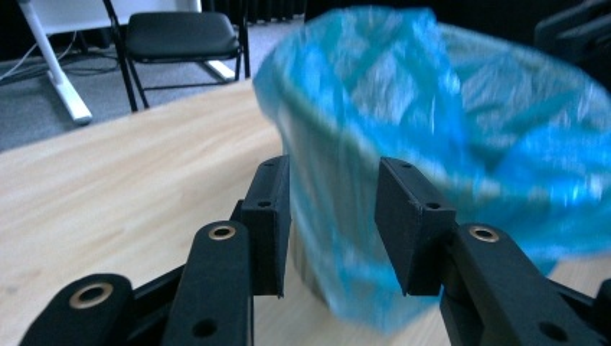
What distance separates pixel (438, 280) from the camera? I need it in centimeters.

7.9 centimeters.

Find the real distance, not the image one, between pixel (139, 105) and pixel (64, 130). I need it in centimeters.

31.8 centimeters.

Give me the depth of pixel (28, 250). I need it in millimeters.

291 millimeters.

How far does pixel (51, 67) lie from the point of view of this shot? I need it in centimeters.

144.3 centimeters.

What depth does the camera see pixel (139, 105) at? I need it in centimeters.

148.7 centimeters.

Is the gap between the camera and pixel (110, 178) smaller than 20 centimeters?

No.

